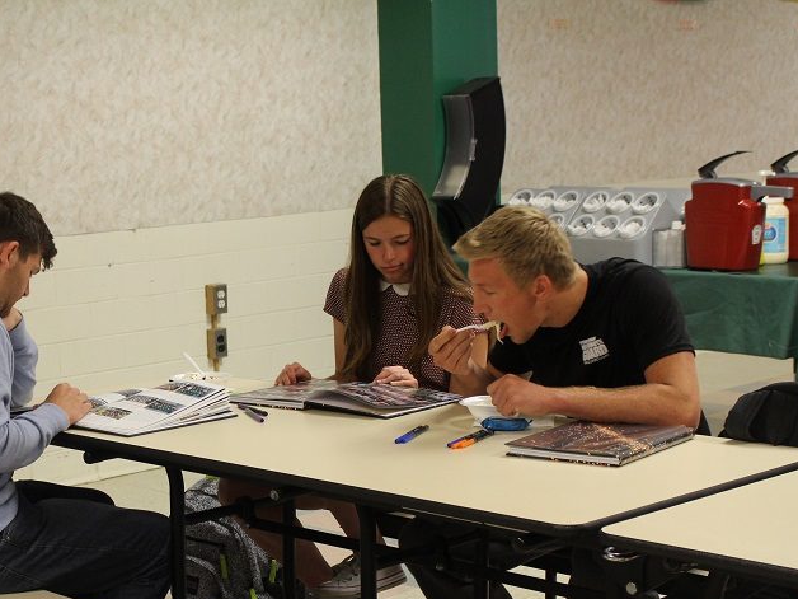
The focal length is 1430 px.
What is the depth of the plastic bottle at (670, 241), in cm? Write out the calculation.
Edge pixels: (676, 219), (676, 268)
Actual span: about 19.5 cm
Apparent span = 268 - 219 = 49 px
Depth = focal length * actual span / apparent span = 1430 * 19.5 / 49 = 569.1 cm
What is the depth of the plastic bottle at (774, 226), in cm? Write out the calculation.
Edge pixels: (777, 197), (774, 264)
Actual span: about 26.1 cm
Apparent span = sqrt((777 - 774)^2 + (264 - 197)^2) = 67 px
Depth = focal length * actual span / apparent span = 1430 * 26.1 / 67 = 557.1 cm
